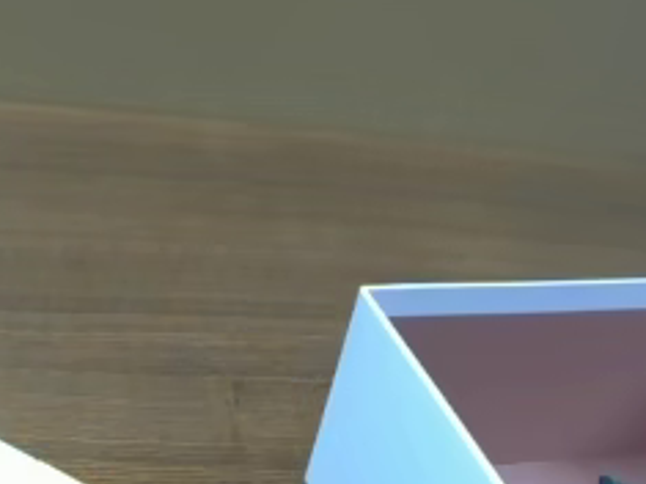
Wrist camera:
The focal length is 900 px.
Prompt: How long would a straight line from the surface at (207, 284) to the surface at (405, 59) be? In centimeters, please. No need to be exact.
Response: Straight-line distance, the surface at (207, 284) to the surface at (405, 59): 27 cm.

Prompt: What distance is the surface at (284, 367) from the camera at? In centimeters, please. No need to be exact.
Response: The estimated depth of the surface at (284, 367) from the camera is 41 cm.

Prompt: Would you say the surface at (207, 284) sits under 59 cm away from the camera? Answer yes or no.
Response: Yes.

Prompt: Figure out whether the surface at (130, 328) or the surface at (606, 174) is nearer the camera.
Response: In this photo, of the surface at (606, 174) and the surface at (130, 328), the one closer to the camera is the surface at (130, 328).

